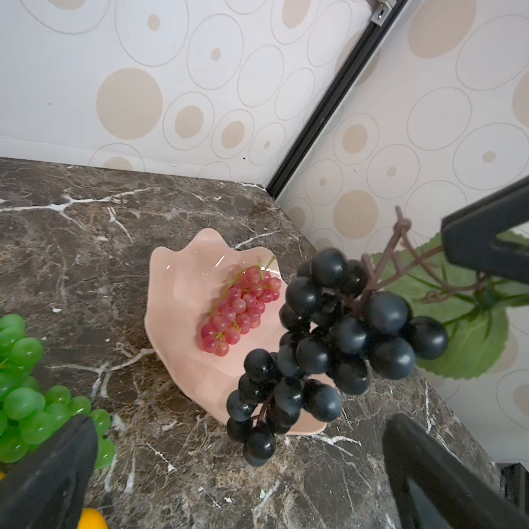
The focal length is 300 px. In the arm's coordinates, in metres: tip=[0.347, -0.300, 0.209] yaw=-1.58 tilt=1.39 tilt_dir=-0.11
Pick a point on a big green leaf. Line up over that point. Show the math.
Big green leaf: pixel (478, 333)
Going straight down, the gripper lands: below the picture
Error right in the picture ≈ 0.089 m
Error up in the picture ≈ 0.036 m
Picture right, in the arm's axes = (cos(yaw), sin(yaw)) = (cos(-1.58), sin(-1.58)) = (-0.009, -1.000)
Picture up, in the arm's axes = (-sin(yaw), cos(yaw)) = (1.000, -0.009)
Move = error right * picture right + error up * picture up = 0.089 * (-0.009, -1.000) + 0.036 * (1.000, -0.009) = (0.035, -0.089) m
Target = tip + move = (0.347, -0.300) + (0.035, -0.089) = (0.382, -0.389) m
Length of the move = sqrt(0.035^2 + (-0.089)^2) = 0.096 m
Lined up before moving (within 0.02 m)? 0.096 >= 0.02, so no
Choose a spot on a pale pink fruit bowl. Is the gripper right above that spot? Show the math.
Pale pink fruit bowl: pixel (190, 276)
Going straight down, the gripper lands: below the picture
Error right in the picture ≈ 0.022 m
Error up in the picture ≈ 0.243 m
Picture right, in the arm's axes = (cos(yaw), sin(yaw)) = (cos(-1.58), sin(-1.58)) = (-0.009, -1.000)
Picture up, in the arm's axes = (-sin(yaw), cos(yaw)) = (1.000, -0.009)
Move = error right * picture right + error up * picture up = 0.022 * (-0.009, -1.000) + 0.243 * (1.000, -0.009) = (0.243, -0.024) m
Target = tip + move = (0.347, -0.300) + (0.243, -0.024) = (0.590, -0.324) m
Length of the move = sqrt(0.243^2 + (-0.024)^2) = 0.244 m
Lined up (within 0.02 m)? 0.244 >= 0.02, so no
